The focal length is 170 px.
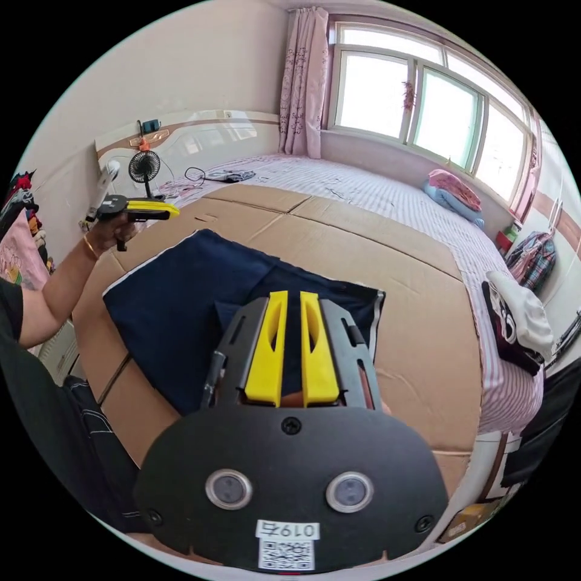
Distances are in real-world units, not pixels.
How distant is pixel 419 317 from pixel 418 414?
25.9 cm

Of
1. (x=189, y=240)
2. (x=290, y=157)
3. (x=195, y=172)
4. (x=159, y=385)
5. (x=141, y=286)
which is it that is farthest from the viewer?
(x=290, y=157)

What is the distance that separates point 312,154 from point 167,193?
2259 millimetres

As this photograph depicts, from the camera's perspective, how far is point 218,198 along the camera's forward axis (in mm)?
892

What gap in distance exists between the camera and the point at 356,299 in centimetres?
38.2

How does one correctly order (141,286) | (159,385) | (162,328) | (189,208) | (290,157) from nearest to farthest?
1. (159,385)
2. (162,328)
3. (141,286)
4. (189,208)
5. (290,157)

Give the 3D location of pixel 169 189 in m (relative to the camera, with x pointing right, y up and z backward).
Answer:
(-1.051, 0.888, -1.060)

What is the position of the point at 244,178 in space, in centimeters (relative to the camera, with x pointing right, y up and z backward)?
(-41.6, 99.3, -124.1)

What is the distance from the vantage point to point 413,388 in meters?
0.275

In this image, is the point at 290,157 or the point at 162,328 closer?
the point at 162,328

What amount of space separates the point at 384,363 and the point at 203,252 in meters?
0.611

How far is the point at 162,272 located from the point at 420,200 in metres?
2.236

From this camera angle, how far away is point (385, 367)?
308 millimetres

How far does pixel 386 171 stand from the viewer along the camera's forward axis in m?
1.979

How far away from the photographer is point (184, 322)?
35.0 centimetres

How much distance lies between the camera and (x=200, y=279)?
437 mm

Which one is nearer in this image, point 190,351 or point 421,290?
point 190,351

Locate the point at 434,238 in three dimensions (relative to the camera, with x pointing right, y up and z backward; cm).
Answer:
(80.3, 31.2, -73.4)

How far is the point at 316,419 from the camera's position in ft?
0.151

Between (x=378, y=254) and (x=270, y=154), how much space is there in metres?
2.692

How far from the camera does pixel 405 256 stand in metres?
0.579

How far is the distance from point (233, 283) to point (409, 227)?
0.927 meters

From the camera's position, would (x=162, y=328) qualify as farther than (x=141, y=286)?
No
